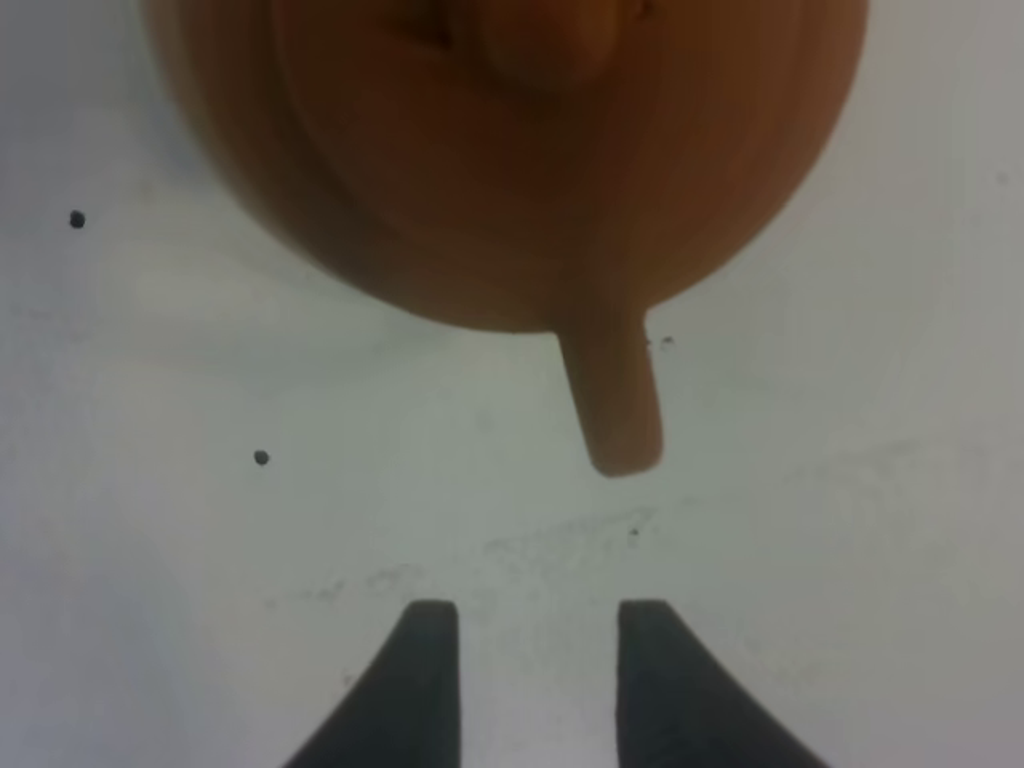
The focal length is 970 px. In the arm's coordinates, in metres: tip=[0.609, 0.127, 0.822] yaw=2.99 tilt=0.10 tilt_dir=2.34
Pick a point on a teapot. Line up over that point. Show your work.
Teapot: at (512, 144)
Spot straight below the gripper: (501, 357)
Gap right in the image ≈ -0.003 m
Gap up in the image ≈ 0.059 m
Image right, in the arm's axes = (cos(yaw), sin(yaw)) = (cos(2.99), sin(2.99)) = (-0.989, 0.151)
Image up, in the arm's axes = (-sin(yaw), cos(yaw)) = (-0.151, -0.989)
Move = gap right × image right + gap up × image up = -0.003 × (-0.989, 0.151) + 0.059 × (-0.151, -0.989) = (-0.006, -0.059) m
Target = tip + move = (0.609, 0.127) + (-0.006, -0.059) = (0.603, 0.068) m
Length of the move = √((-0.006)² + (-0.059)²) = 0.059 m
Lined up already (within 0.02 m)? 0.059 ≥ 0.02, so no
